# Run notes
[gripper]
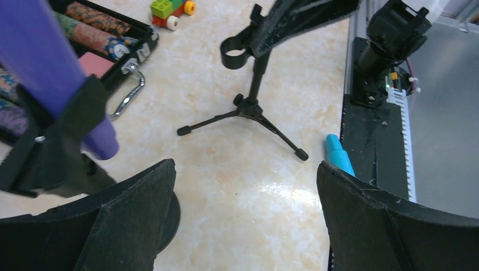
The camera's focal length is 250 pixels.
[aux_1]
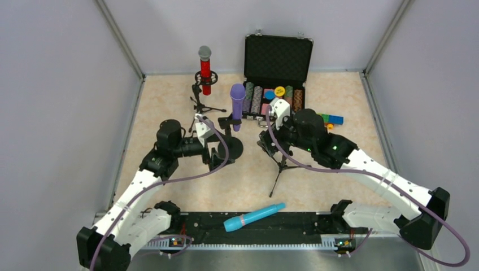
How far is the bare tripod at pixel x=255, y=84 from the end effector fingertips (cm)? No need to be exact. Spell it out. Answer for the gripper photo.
twenty-two centimetres
